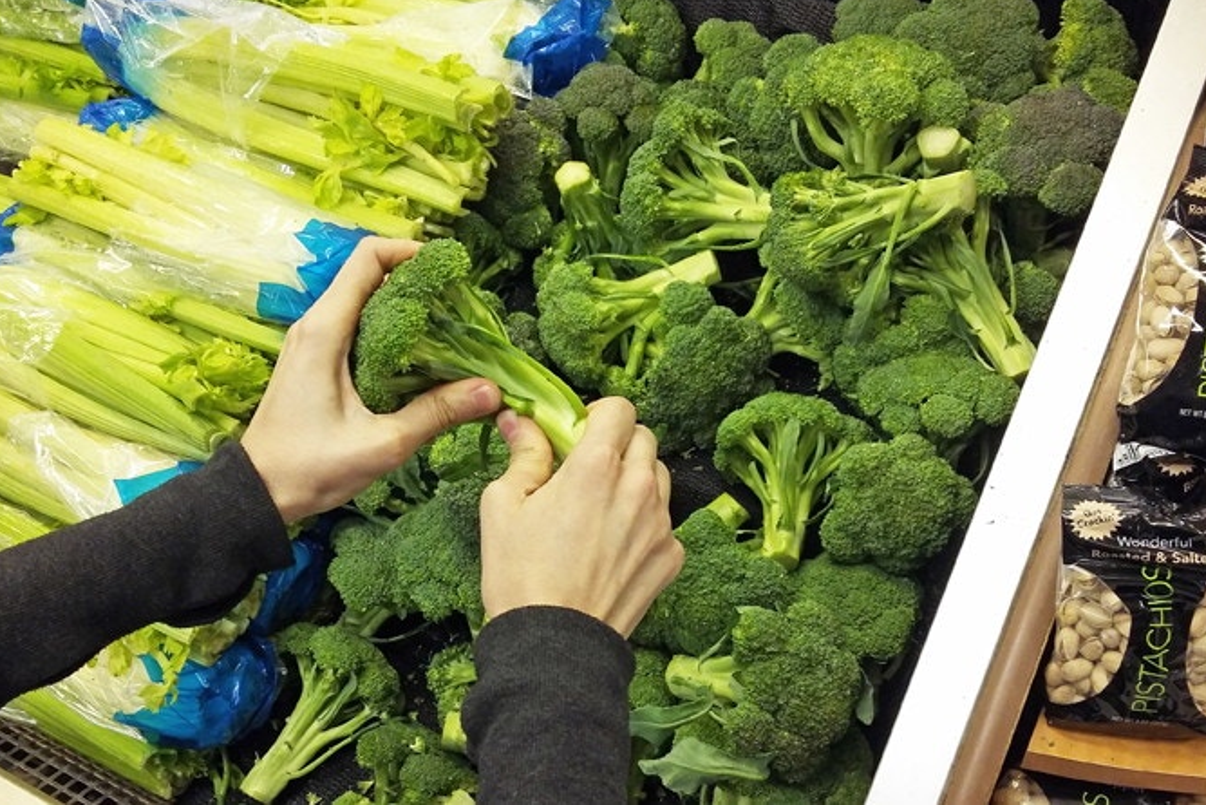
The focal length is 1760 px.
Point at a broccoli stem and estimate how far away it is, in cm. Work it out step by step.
Position in the image: (971, 292)
Endpoints: (935, 234), (1024, 375)
Apparent size = √((1024 - 935)² + (375 - 234)²) = 167 px
Real size ≈ 13.7 cm
Distance from the camera = focal length · real size / apparent size = 1760 · 13.7 / 167 = 144.4 cm
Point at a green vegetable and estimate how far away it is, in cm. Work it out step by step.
Position in the image: (452, 344)
Endpoints: (373, 297), (583, 422)
Apparent size = √((583 - 373)² + (422 - 297)²) = 244 px
Real size ≈ 18.2 cm
Distance from the camera = focal length · real size / apparent size = 1760 · 18.2 / 244 = 131.3 cm
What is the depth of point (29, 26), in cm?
183.0
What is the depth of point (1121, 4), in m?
1.592
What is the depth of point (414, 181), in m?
1.604
